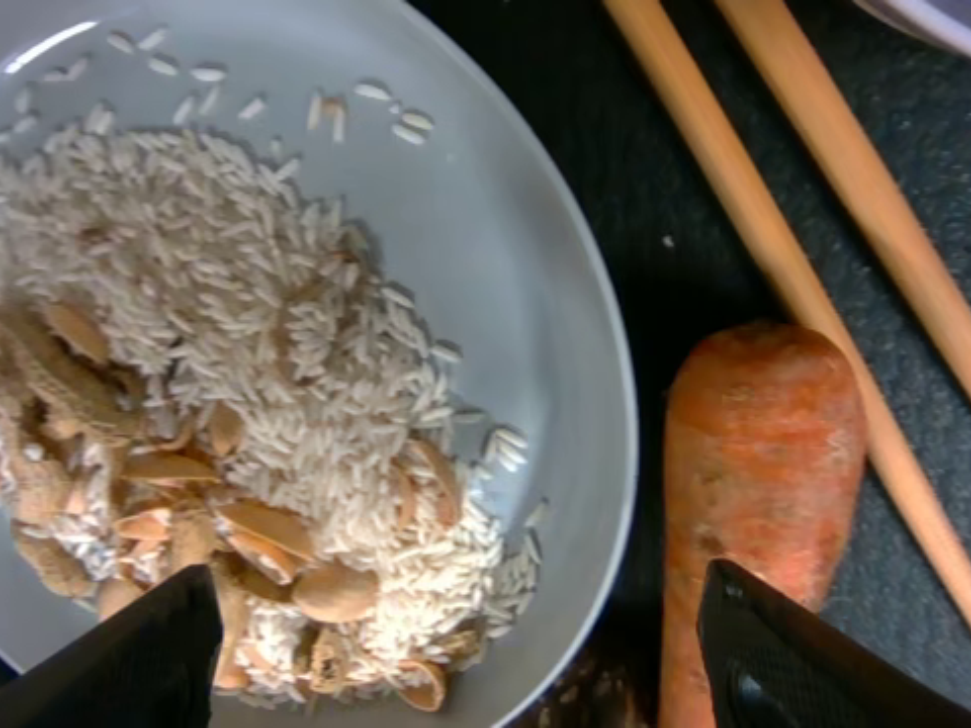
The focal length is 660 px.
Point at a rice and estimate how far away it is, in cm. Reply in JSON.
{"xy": [213, 259], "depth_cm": 13.4}
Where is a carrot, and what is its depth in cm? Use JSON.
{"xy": [767, 411], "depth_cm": 10.0}
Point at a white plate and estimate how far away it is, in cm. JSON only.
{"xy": [466, 205], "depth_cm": 12.7}
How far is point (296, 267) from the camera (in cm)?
13.4
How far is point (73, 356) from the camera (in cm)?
14.2
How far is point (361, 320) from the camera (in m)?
0.134
